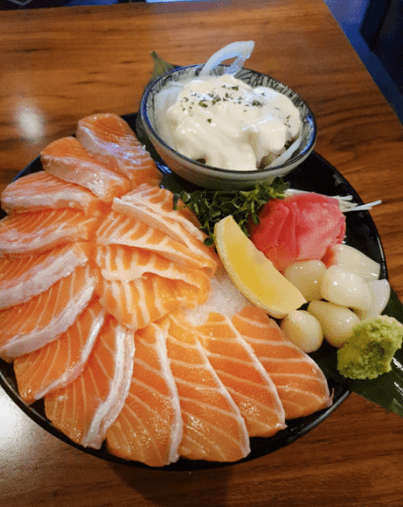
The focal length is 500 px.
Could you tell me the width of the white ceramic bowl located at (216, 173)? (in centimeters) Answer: ~10.5 cm
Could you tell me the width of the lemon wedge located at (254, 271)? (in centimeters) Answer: ~2.3 cm
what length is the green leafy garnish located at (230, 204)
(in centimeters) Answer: ~6.7 cm
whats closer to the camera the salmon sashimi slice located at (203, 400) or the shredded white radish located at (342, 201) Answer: The salmon sashimi slice
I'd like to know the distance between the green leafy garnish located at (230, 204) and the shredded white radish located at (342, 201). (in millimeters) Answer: ~80 mm
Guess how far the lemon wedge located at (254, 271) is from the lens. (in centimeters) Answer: ~28.4 cm
